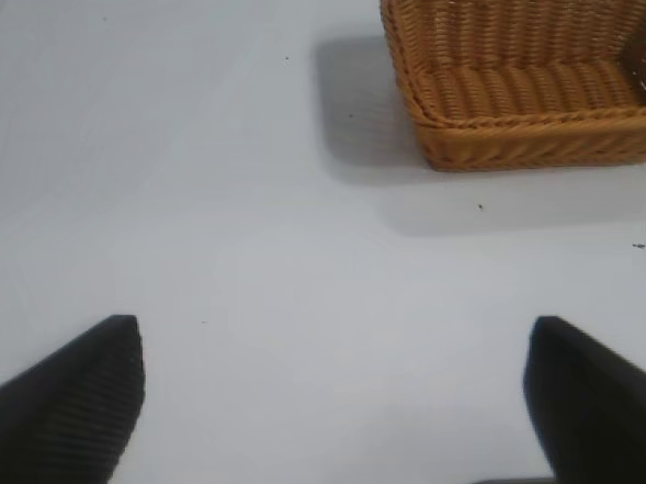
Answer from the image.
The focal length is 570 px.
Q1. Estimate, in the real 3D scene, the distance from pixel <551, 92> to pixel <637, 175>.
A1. Estimated: 11.1 cm.

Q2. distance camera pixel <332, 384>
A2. That's 37.2 cm.

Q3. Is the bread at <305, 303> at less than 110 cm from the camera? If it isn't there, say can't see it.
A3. can't see it

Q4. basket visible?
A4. Yes.

